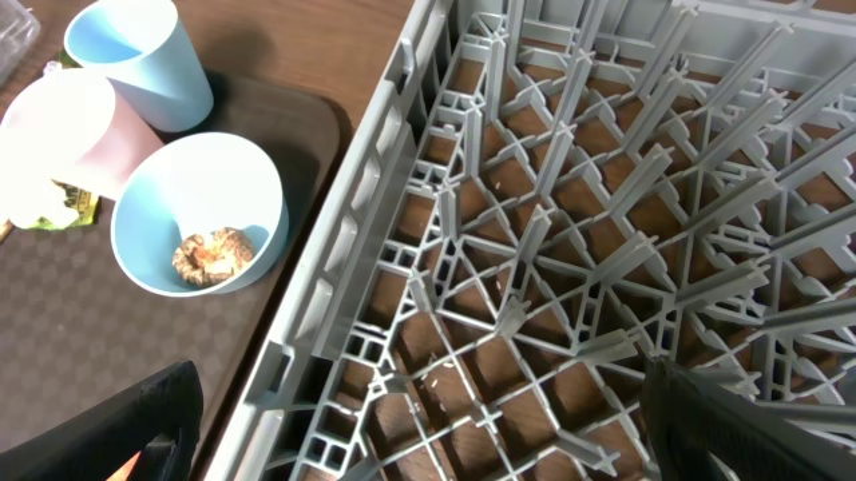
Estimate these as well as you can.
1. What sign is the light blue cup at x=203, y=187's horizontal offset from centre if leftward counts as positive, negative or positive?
positive
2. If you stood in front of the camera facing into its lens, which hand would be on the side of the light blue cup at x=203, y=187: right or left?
right
